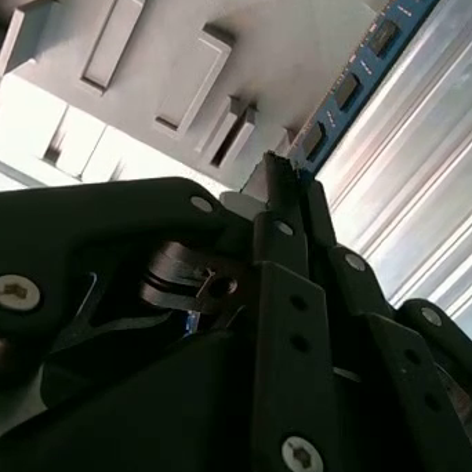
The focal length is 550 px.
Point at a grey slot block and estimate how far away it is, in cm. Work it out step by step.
Position in the image: (198, 69)
Endpoints: (164, 128), (218, 31)
Size in pixels = √((218 − 164)² + (128 − 31)²) = 111 px
Actual size ≈ 5.7 cm
Depth = focal length × actual size / size in pixels = 550 × 5.7 / 111 = 28.2 cm
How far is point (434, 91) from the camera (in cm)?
29.7
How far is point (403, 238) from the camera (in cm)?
34.6
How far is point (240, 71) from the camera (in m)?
0.29
